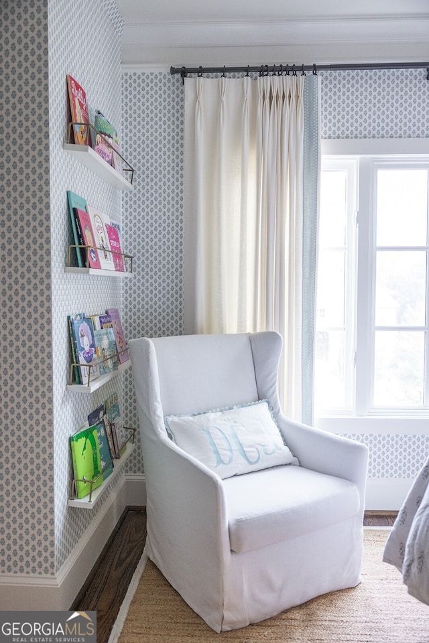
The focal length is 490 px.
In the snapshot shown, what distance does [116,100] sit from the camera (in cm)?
267

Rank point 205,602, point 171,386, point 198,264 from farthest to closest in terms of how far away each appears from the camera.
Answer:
point 198,264
point 171,386
point 205,602

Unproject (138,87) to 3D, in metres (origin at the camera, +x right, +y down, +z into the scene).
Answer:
(-0.43, -1.33, 2.77)

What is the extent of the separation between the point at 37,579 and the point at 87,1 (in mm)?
2387

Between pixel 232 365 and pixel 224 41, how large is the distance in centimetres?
180

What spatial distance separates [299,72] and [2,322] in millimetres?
2095

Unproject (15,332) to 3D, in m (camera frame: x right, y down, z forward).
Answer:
(-0.72, 0.04, 1.75)

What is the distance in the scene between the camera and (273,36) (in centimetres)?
268

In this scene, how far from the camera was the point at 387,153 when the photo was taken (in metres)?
2.71

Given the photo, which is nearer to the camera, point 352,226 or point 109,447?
point 109,447

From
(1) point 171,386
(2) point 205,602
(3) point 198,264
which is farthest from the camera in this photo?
(3) point 198,264

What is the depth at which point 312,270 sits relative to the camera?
2.72 metres

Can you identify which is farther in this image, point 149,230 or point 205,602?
point 149,230

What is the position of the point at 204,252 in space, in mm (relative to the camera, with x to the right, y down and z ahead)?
(-55, -387, 2736)

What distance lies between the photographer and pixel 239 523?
5.59ft

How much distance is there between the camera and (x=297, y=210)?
2.67m

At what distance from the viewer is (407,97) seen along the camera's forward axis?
272cm

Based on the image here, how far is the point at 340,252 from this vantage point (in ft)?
9.46

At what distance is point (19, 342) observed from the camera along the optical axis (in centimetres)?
175

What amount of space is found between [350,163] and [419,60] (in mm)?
649

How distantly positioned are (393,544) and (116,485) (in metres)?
1.58

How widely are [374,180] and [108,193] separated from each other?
1500mm

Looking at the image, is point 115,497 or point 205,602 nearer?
point 205,602
